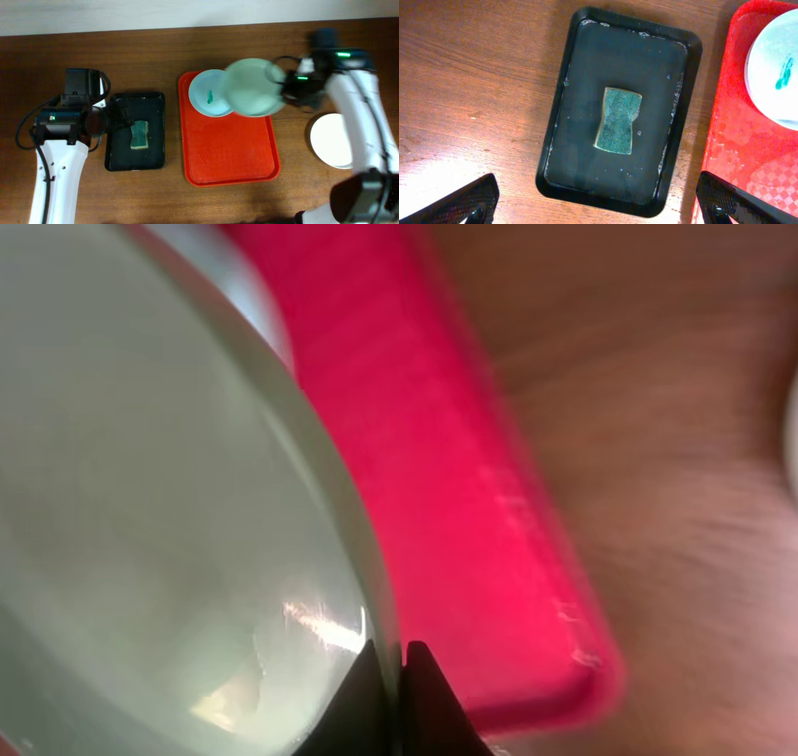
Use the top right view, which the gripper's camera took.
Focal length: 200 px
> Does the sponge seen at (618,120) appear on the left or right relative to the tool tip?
right
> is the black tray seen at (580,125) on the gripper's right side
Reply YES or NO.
NO
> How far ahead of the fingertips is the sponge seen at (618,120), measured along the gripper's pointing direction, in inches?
7.7
